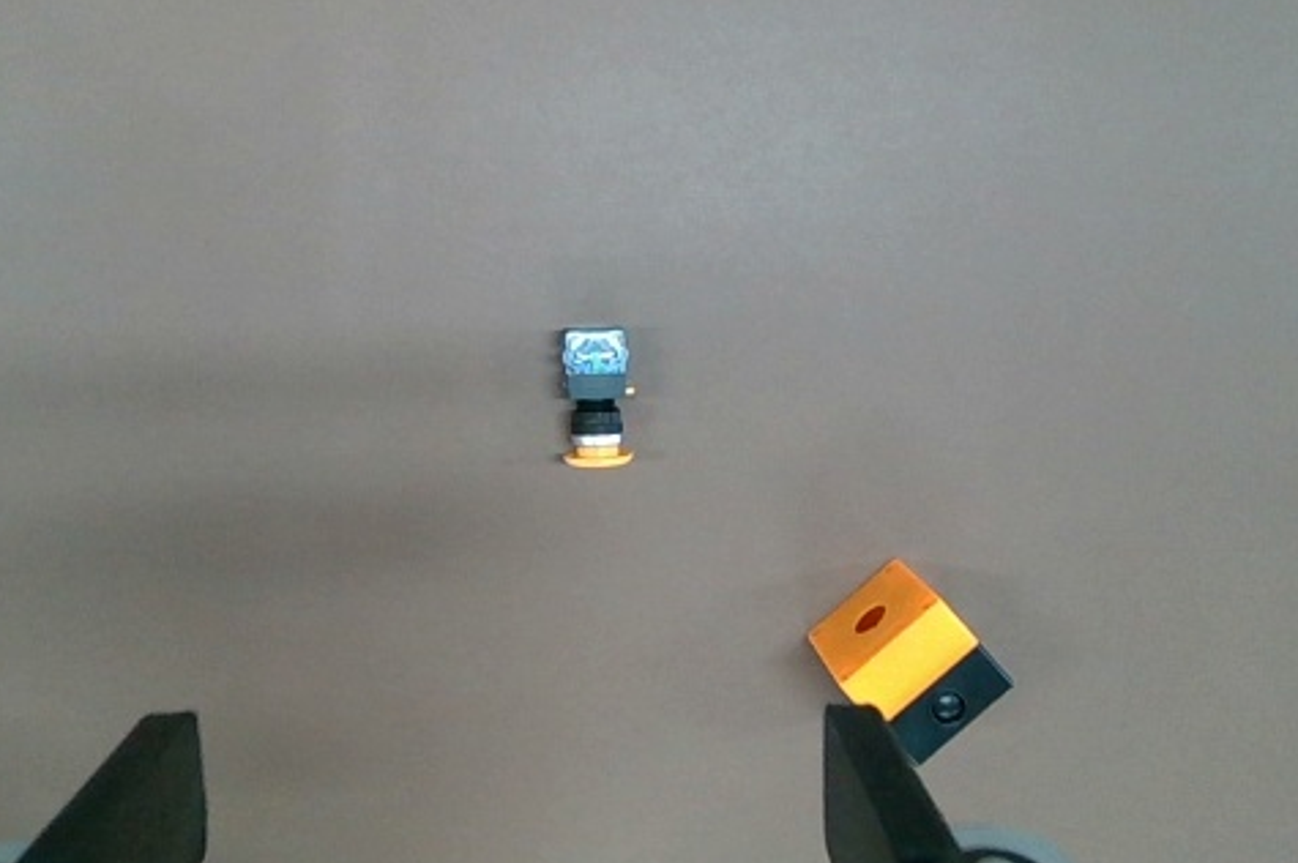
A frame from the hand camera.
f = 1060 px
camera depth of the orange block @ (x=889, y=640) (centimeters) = 56.1
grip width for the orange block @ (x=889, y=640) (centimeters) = 7.1
